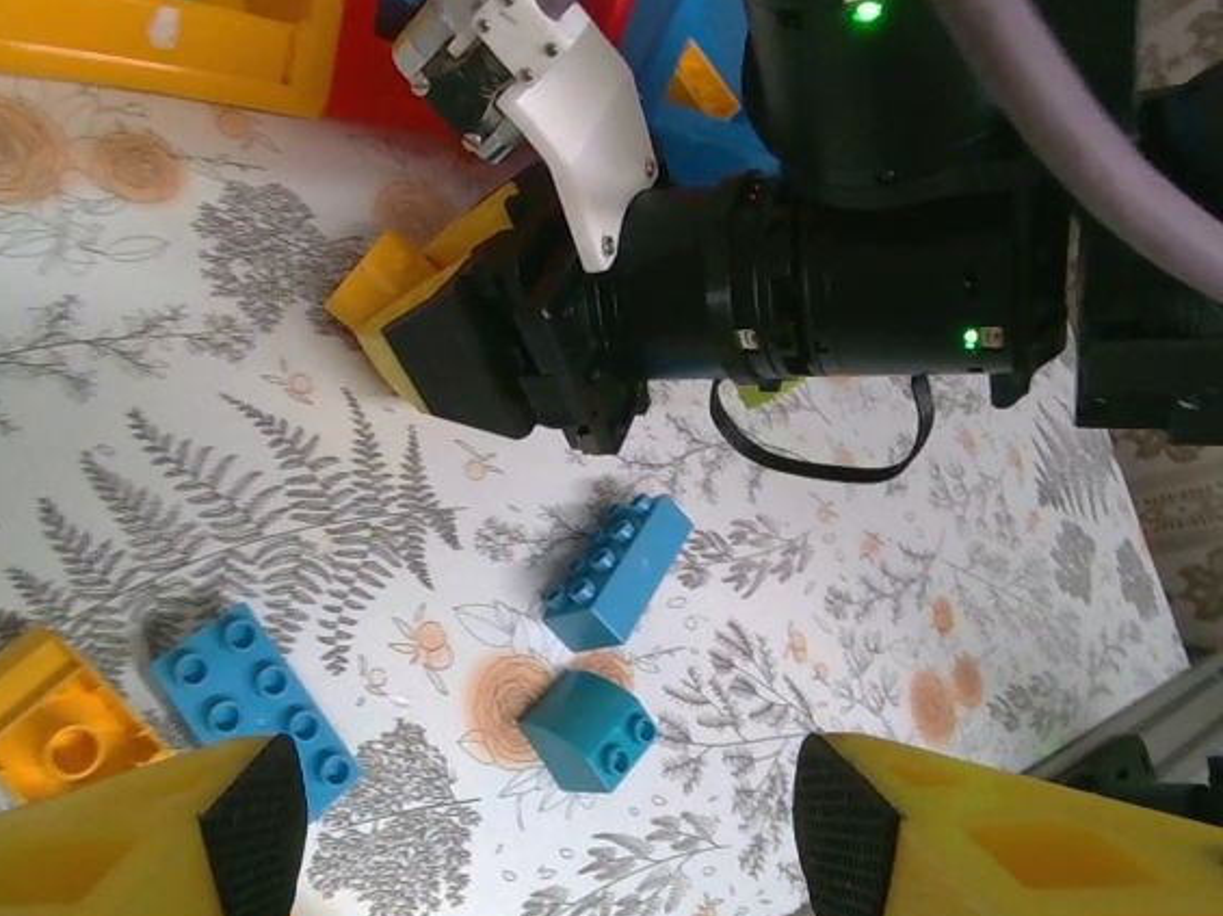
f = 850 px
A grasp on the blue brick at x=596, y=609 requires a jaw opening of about 2.9 cm.
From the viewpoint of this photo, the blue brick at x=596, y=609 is 30.2 cm away.
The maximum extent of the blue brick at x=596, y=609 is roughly 7.0 cm.
